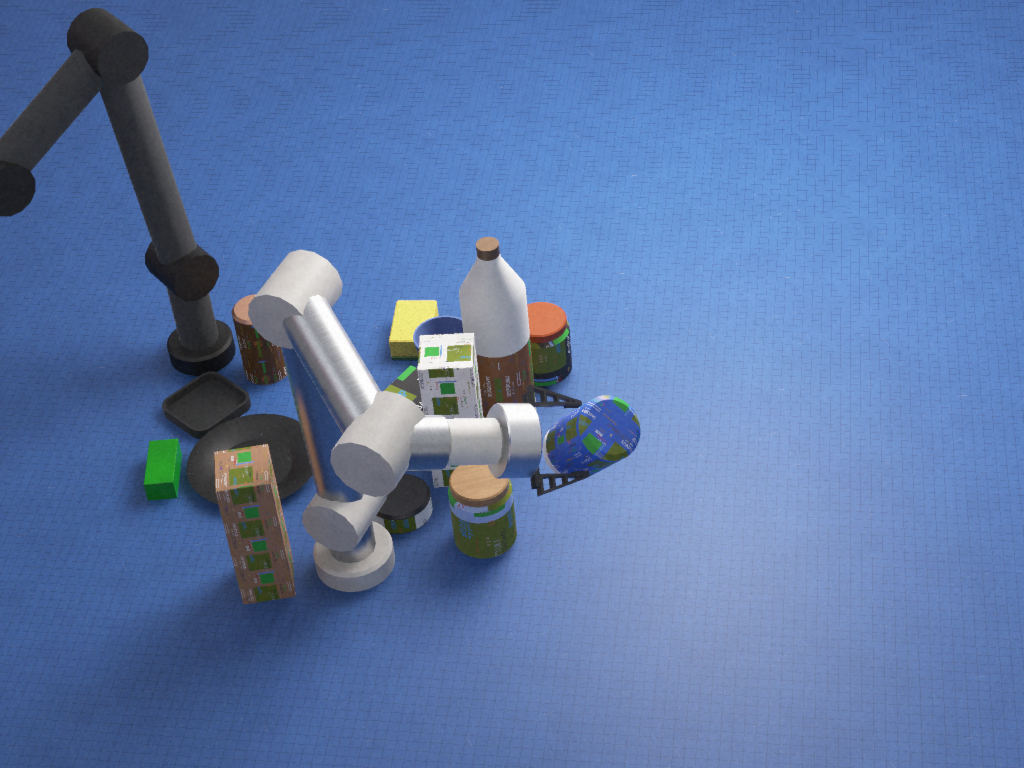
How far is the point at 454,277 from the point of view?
294.1 cm

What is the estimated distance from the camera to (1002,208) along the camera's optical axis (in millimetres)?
2968

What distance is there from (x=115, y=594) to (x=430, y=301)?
64.9 cm

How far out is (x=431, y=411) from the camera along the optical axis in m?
2.515

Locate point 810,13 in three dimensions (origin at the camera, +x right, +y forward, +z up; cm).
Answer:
(52.6, 341.6, 65.2)

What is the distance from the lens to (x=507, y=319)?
2.524m

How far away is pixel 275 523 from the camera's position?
7.841 ft

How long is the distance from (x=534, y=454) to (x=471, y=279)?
1.485 ft

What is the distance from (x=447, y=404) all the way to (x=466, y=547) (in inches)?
7.32

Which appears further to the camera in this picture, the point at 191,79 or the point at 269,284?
the point at 191,79

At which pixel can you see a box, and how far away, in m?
(163, 469), 2.628 m

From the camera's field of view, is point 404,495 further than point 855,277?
No

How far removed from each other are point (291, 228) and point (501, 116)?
431mm

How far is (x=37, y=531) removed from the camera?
2.603 meters

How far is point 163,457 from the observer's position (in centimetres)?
264.6

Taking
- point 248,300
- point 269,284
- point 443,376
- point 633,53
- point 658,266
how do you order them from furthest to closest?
point 633,53, point 658,266, point 248,300, point 443,376, point 269,284

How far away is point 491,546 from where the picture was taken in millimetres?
2486

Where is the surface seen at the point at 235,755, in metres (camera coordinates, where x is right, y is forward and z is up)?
(-0.328, 2.302, -0.441)
